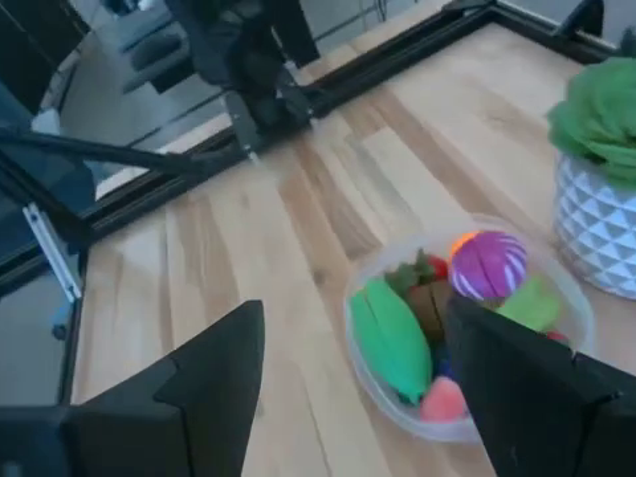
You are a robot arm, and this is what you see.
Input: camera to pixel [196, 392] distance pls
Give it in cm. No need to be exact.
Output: Approximately 6 cm
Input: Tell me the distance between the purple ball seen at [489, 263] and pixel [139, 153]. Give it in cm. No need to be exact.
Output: Approximately 52 cm
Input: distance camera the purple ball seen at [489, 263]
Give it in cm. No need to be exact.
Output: Approximately 30 cm
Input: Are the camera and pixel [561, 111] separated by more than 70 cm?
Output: No
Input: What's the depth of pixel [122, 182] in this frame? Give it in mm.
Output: Approximately 770 mm
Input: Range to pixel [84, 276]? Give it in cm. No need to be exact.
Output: Approximately 64 cm
